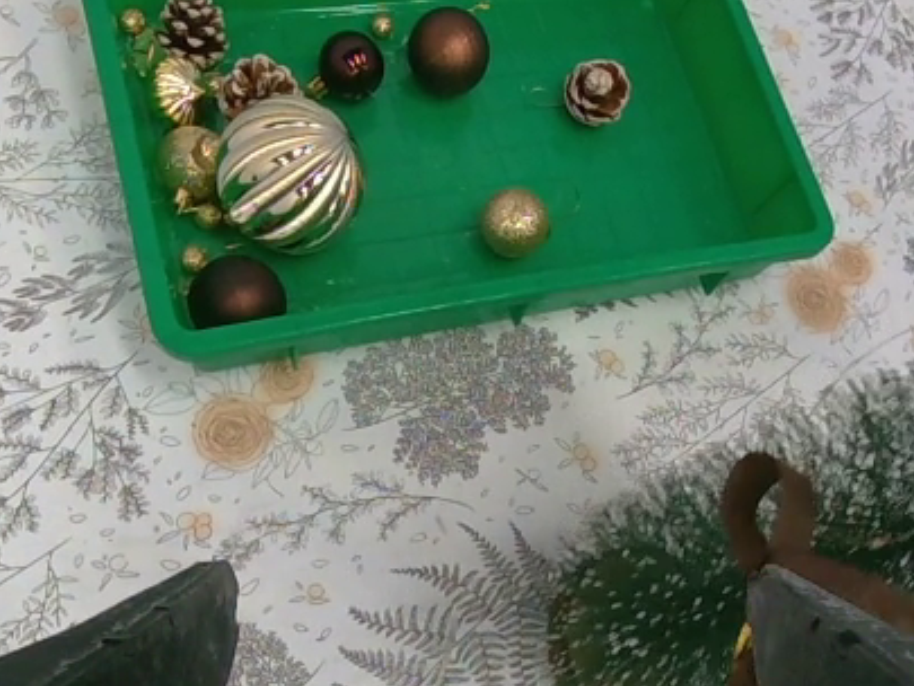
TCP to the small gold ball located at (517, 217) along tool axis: 334 mm
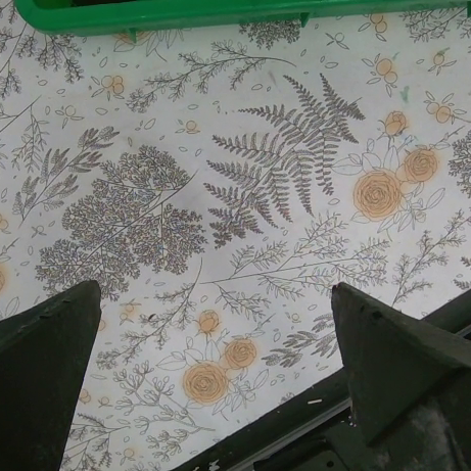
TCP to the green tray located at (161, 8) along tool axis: 180 mm
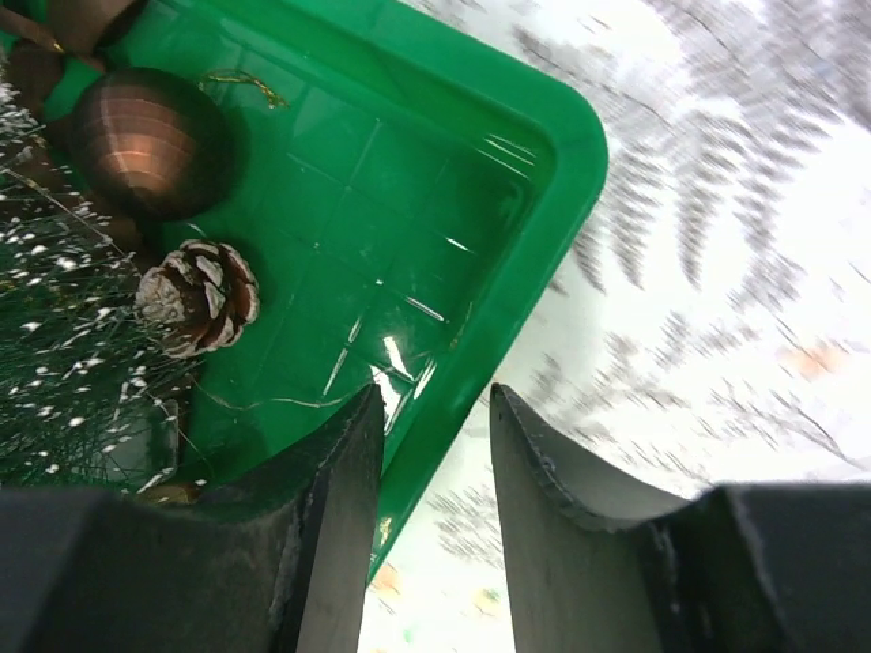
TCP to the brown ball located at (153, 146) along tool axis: 74 mm
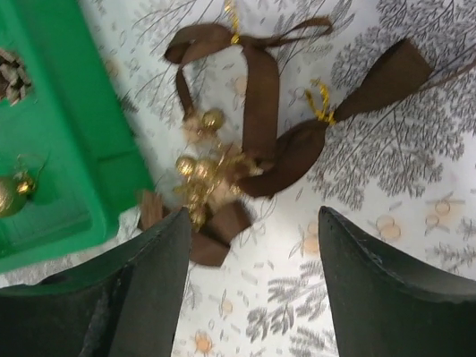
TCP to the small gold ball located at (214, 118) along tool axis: 86 mm
